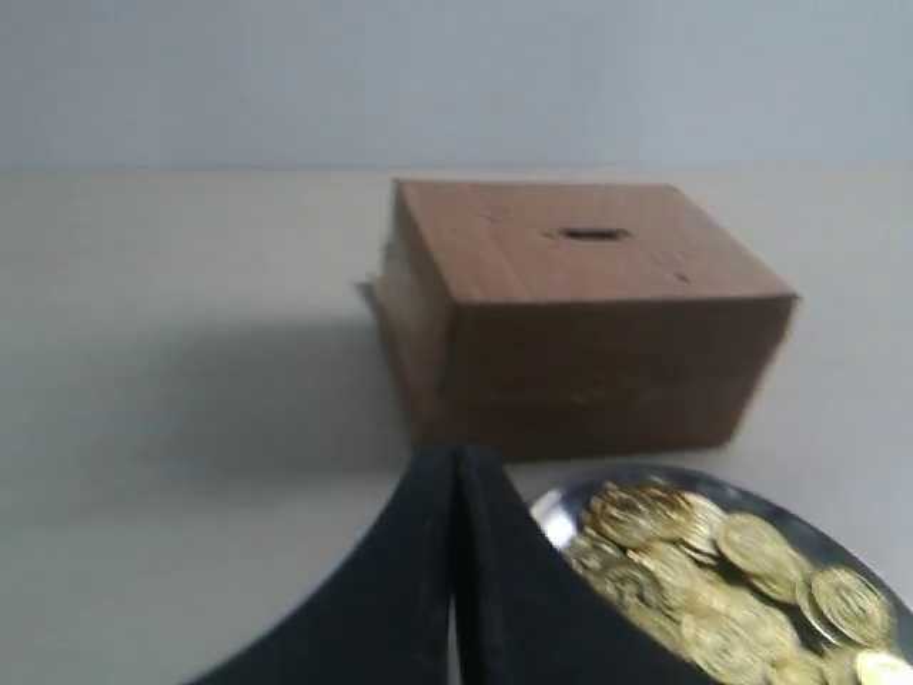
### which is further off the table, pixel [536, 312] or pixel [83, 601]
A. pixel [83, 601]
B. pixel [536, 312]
B.

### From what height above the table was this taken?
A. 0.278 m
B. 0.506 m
A.

